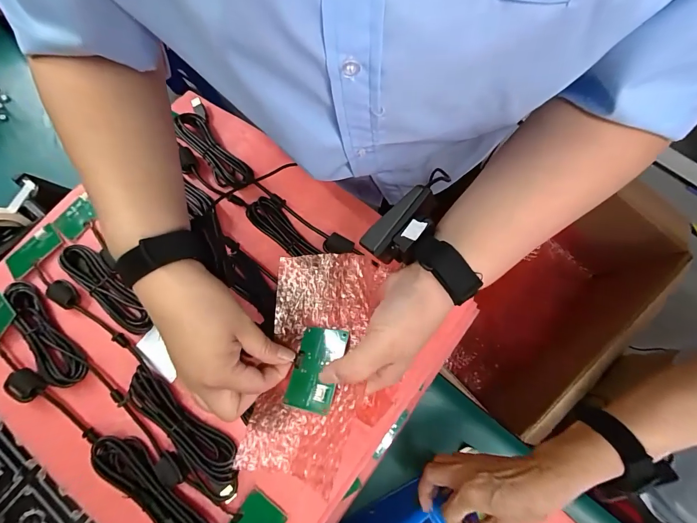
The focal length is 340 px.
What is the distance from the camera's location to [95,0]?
219 millimetres

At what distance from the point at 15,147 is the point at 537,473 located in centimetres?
90.3

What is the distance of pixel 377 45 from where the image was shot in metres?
0.18

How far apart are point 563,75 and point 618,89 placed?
0.156ft

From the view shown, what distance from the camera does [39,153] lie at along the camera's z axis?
0.59 metres

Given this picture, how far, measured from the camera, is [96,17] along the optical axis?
0.23 m

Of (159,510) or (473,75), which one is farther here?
(159,510)

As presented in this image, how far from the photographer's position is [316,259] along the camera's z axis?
1.101 feet

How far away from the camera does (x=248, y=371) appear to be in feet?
0.90

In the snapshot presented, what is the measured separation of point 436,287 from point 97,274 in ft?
1.26

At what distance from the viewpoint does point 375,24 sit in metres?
0.17

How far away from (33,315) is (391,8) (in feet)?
1.57

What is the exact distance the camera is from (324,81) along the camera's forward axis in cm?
20.9

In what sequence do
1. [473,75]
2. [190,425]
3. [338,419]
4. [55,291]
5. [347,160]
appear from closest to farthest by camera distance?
[473,75]
[338,419]
[347,160]
[190,425]
[55,291]

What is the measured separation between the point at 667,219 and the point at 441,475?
0.59 m

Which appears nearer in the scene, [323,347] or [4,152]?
[323,347]

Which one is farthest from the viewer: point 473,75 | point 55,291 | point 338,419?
point 55,291

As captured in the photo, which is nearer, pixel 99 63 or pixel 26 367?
pixel 99 63

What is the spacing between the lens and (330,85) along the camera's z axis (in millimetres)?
210

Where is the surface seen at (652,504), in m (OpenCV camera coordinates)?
(0.465, 0.372, 0.527)

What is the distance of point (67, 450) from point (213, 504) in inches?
6.29

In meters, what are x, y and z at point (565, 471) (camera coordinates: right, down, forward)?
(0.199, 0.192, 0.315)

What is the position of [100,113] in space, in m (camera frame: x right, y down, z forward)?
(-0.192, -0.115, 0.267)
